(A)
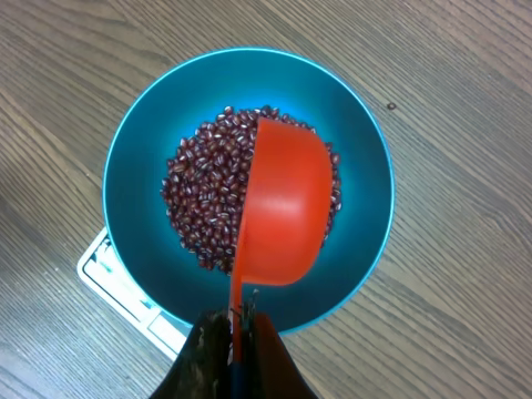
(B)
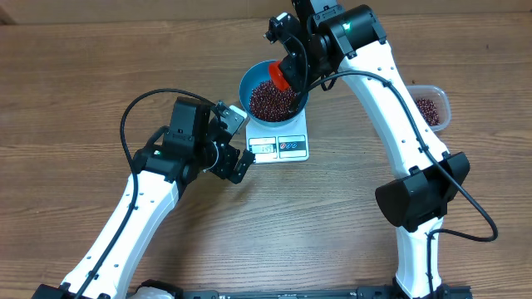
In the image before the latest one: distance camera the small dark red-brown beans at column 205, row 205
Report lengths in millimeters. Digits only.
250
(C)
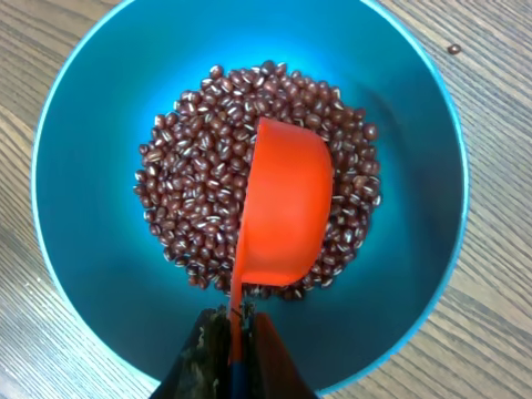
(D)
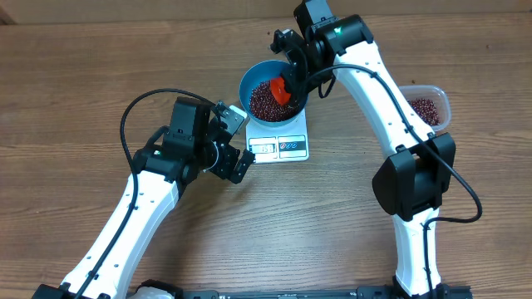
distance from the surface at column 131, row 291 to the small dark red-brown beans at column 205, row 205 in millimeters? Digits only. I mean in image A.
105
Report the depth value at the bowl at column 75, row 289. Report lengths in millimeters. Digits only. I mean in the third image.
148
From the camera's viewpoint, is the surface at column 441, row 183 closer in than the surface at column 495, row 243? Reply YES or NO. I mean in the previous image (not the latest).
YES.
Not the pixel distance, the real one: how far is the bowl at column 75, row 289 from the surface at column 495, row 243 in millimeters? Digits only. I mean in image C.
231
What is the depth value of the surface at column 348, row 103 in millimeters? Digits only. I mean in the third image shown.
178
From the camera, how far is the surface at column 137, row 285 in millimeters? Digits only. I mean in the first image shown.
203
